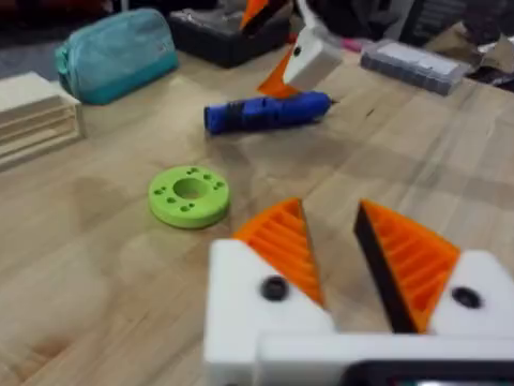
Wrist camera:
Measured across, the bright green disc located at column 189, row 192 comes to 0.084 m.
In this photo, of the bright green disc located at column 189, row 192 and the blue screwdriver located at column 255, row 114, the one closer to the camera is the bright green disc.
